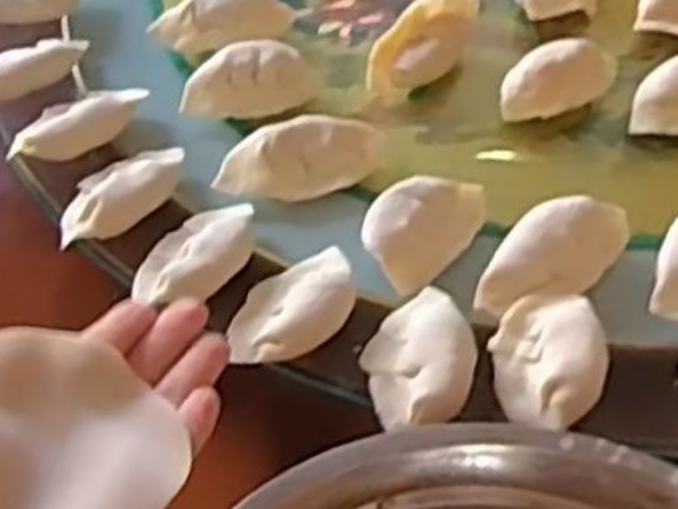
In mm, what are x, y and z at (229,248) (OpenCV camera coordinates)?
(-47, -2, 443)

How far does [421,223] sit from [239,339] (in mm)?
95

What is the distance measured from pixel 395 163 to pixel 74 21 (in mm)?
204

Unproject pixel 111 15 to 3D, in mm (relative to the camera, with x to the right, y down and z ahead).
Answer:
(-128, -135, 577)

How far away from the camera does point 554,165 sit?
20.51 inches

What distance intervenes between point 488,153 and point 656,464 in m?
0.187

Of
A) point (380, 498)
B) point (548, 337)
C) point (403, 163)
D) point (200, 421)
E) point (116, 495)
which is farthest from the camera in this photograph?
point (403, 163)

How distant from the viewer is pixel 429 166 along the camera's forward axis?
510mm

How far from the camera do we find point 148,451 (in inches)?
11.95

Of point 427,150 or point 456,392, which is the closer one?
point 456,392

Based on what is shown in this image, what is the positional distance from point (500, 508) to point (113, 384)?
0.504 ft

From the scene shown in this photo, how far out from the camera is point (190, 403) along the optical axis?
13.11 inches

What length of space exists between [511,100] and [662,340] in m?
0.134

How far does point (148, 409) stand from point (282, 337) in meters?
0.103

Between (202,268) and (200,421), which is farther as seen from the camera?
(202,268)

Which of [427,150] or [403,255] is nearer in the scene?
[403,255]

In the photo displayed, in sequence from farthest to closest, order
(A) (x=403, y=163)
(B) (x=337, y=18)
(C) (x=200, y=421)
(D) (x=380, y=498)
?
(B) (x=337, y=18) → (A) (x=403, y=163) → (D) (x=380, y=498) → (C) (x=200, y=421)

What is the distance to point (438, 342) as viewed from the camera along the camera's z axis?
16.04 inches

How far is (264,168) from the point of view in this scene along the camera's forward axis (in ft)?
1.595

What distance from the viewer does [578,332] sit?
0.418 m

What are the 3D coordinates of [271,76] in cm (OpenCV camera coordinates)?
(-3.5, -8.9, 52.3)

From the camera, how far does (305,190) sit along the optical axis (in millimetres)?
489

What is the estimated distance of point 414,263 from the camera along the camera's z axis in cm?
45.3
